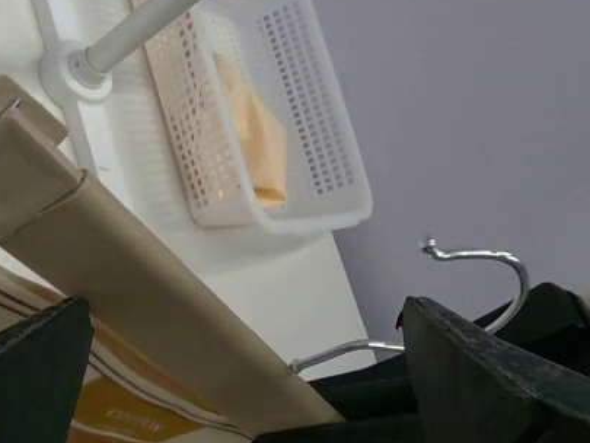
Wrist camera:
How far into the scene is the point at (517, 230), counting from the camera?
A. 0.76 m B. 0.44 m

A

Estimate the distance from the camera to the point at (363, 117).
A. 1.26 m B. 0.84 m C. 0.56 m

B

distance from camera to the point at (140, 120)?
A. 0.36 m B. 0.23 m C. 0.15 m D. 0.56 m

D

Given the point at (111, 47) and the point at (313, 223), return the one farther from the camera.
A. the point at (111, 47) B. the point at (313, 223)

B

